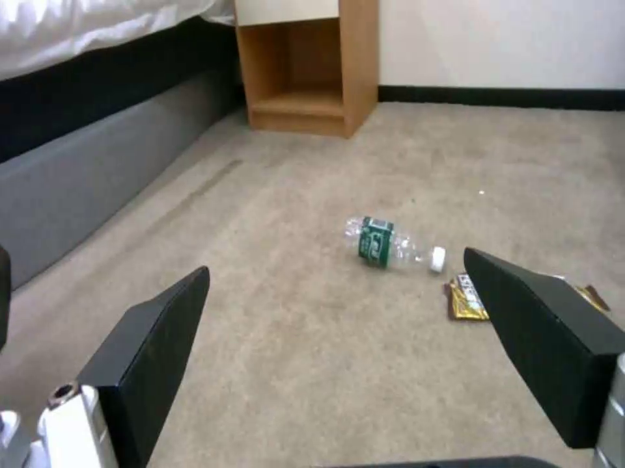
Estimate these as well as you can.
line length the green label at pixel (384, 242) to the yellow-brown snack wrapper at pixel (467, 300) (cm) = 15
